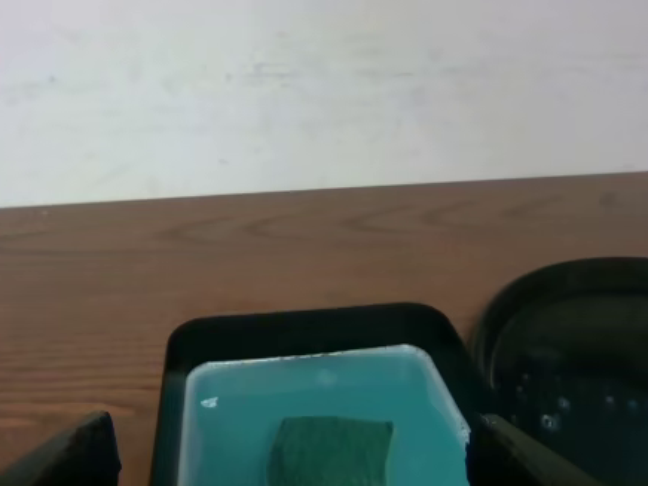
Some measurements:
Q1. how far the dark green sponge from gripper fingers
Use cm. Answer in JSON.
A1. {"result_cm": 16.1}

